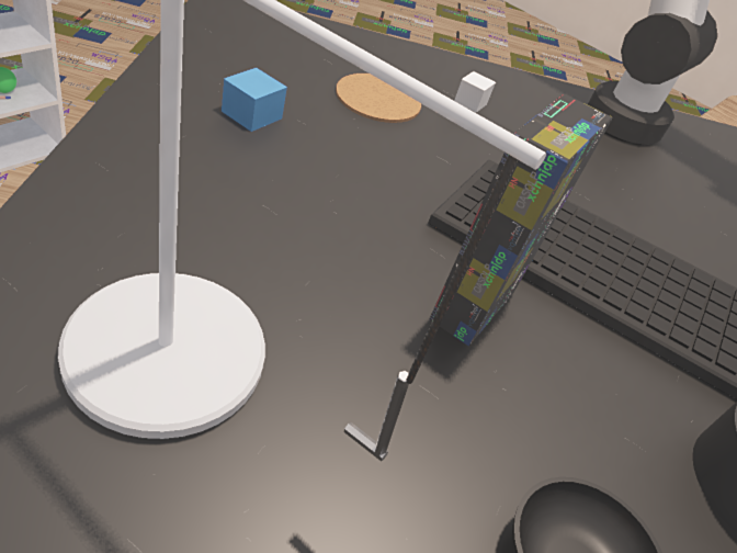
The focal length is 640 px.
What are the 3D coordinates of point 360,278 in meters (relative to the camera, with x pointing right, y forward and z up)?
(-0.007, 0.519, -0.001)

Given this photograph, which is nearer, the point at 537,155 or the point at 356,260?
the point at 537,155

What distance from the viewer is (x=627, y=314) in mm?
541

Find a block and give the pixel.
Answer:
(253,99)

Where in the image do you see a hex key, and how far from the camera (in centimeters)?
(387,424), 29.6 centimeters

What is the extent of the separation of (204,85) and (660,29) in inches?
19.62

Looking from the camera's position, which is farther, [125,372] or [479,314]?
[479,314]

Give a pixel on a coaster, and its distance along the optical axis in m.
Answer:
[375, 99], 0.727 m

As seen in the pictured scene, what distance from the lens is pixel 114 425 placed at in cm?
36.9

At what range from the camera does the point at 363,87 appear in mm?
741

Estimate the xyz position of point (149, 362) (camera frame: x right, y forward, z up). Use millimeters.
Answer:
(-139, 399, -55)

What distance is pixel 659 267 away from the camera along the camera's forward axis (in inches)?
23.47

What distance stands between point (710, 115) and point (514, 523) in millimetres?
1842

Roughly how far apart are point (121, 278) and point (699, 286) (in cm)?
49.1

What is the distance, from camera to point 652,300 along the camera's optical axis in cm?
55.9

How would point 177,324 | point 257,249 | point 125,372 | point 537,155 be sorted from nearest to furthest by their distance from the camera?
point 537,155, point 125,372, point 177,324, point 257,249

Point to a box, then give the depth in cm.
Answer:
(522, 213), 41.1 cm

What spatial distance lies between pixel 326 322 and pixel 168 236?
0.536 ft

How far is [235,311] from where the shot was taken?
1.462 ft

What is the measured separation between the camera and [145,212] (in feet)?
1.690

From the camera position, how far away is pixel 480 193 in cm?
61.5
